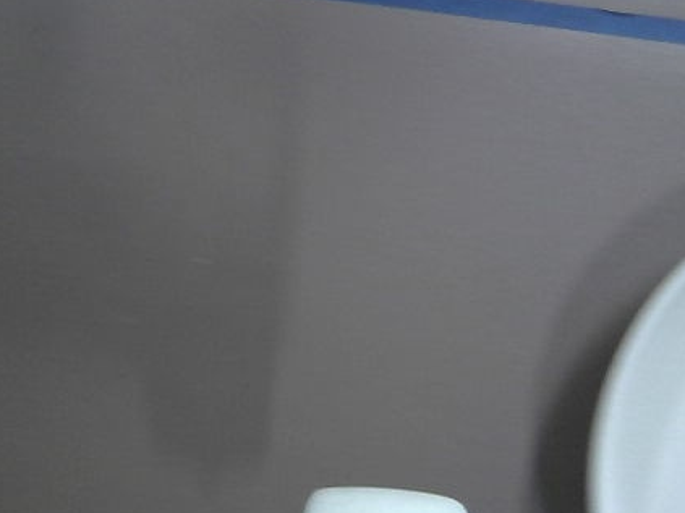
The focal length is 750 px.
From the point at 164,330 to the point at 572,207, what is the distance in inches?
6.52

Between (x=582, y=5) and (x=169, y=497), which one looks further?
(x=582, y=5)

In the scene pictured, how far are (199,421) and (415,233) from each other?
10.9cm

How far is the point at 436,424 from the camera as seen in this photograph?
0.941 feet

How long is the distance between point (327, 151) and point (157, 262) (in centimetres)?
7.9

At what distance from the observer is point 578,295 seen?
0.294 m

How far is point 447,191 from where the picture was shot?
0.296m

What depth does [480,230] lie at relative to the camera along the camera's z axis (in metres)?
0.295

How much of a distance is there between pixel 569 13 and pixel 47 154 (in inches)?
8.45

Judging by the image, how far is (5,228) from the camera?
288mm

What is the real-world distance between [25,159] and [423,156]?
15.6 cm

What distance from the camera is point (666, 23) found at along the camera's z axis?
0.306 m

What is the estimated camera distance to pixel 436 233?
0.966 ft

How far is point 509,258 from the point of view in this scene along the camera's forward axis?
295 millimetres

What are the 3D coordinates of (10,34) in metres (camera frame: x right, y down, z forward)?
(-0.132, -0.088, 0.296)

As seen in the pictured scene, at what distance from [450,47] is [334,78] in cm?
4.8

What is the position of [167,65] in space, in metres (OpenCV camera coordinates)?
(-0.069, -0.076, 0.297)

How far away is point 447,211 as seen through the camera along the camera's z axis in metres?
0.296

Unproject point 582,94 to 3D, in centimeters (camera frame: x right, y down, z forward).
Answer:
(9.5, -6.5, 30.2)
